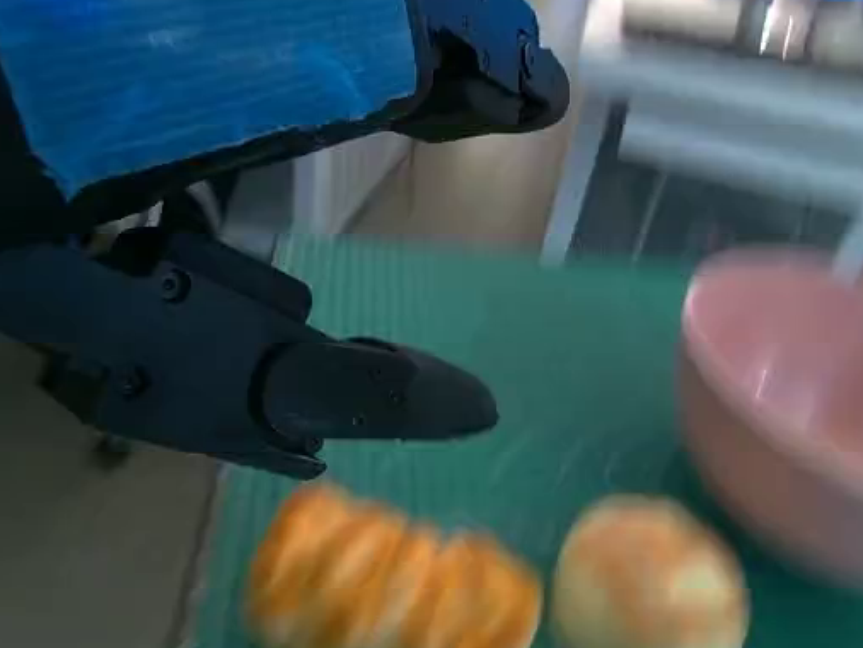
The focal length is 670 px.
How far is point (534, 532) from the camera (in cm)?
31.0
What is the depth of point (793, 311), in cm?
38.7
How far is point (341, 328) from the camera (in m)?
0.407
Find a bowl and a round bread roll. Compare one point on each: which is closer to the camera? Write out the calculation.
Bowl: at (831, 391), depth ≈ 39.0 cm
Round bread roll: at (648, 590), depth ≈ 24.4 cm
Compare the depths: 24.4 < 39.0
Closer: round bread roll
